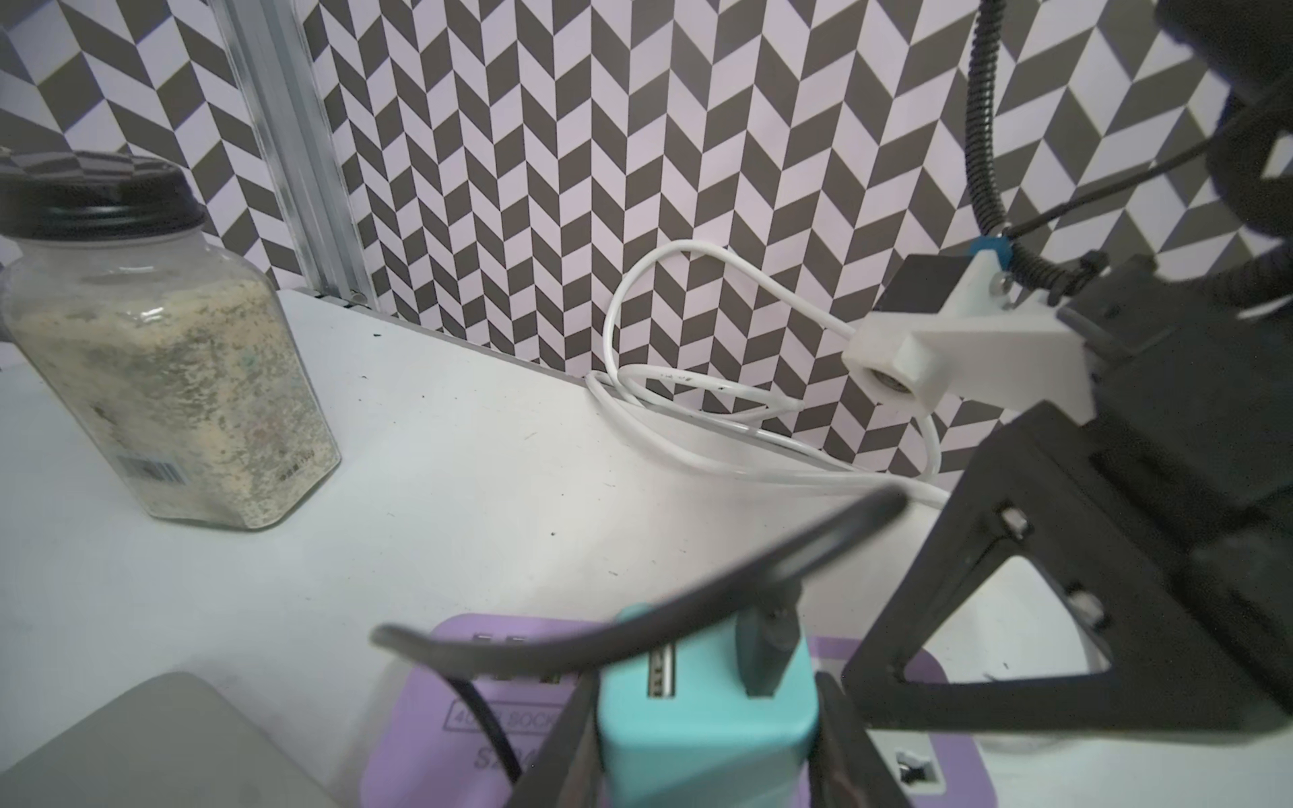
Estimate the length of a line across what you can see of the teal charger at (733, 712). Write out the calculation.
True span ~ 3.9 cm
Edges: (597, 712), (817, 712)
Span in pixels = 817 - 597 = 220 px
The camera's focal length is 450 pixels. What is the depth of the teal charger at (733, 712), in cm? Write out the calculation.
Distance from the camera = focal length * true span / span in pixels = 450 * 3.9 / 220 = 8.0 cm
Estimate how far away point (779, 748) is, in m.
0.078
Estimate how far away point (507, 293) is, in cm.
39.3
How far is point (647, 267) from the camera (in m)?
0.339
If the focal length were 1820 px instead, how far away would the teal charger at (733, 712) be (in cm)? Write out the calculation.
Distance from the camera = focal length * true span / span in pixels = 1820 * 3.9 / 220 = 32.3 cm
